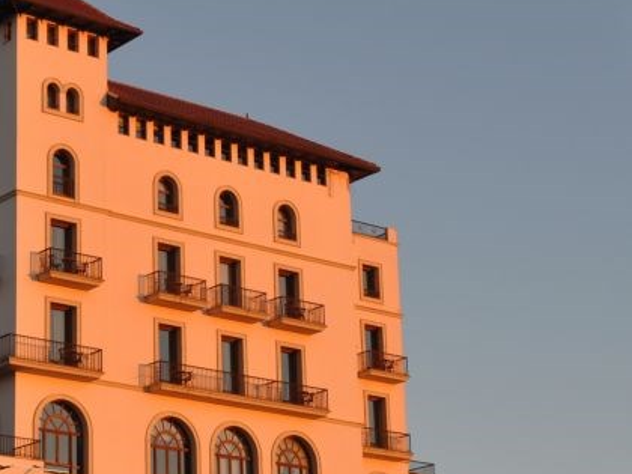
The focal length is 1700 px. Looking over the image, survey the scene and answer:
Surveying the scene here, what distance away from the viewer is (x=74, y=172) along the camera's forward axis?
171 feet

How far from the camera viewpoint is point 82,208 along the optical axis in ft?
170

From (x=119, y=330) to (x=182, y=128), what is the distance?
7658mm

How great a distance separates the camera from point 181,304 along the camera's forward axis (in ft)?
175

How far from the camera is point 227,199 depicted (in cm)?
5646

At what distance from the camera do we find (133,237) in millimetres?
53045

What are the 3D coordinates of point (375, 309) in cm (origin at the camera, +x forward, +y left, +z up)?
(6303, -217, -266)

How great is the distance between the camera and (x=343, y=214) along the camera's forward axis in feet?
197

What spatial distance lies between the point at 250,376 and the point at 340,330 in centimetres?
459

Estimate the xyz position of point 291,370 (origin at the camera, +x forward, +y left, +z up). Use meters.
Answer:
(56.64, 0.82, -4.45)

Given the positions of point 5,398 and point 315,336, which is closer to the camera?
point 5,398

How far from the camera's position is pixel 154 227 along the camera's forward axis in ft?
176

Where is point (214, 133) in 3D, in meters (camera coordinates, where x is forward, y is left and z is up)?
(56.19, 3.35, 3.43)

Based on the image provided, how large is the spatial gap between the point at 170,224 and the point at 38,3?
8222 mm

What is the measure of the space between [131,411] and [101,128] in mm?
8936

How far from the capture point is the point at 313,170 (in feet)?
195

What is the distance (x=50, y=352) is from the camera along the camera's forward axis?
162 feet

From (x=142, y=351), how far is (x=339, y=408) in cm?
818

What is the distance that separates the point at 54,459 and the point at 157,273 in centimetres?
723
